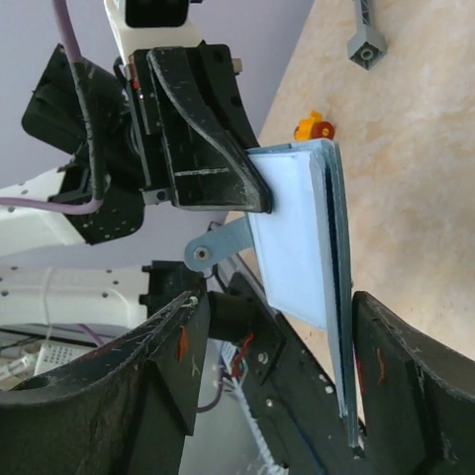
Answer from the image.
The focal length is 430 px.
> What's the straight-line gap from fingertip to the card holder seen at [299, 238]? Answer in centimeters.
7.5 centimeters.
